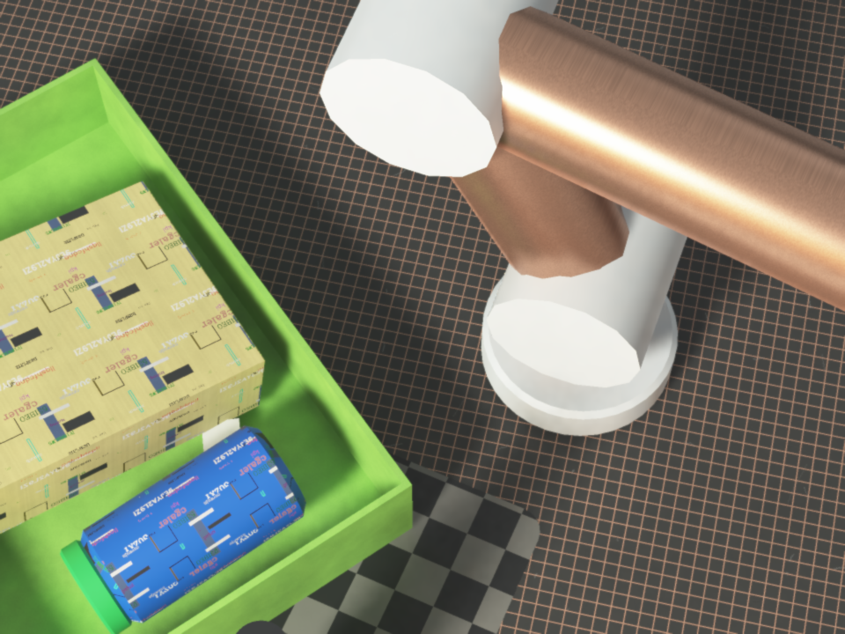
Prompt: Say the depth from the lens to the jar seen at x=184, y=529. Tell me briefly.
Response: 1.108 m from the camera.

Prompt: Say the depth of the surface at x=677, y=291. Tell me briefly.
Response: 1.271 m from the camera.

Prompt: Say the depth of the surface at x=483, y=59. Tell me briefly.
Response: 0.939 m from the camera.

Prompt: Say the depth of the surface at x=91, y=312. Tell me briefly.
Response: 1.166 m from the camera.

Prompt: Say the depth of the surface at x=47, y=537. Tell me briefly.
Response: 1.182 m from the camera.

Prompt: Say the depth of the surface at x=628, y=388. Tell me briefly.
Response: 1.197 m from the camera.

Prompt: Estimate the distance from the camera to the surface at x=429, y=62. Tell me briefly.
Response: Close to 0.923 m.

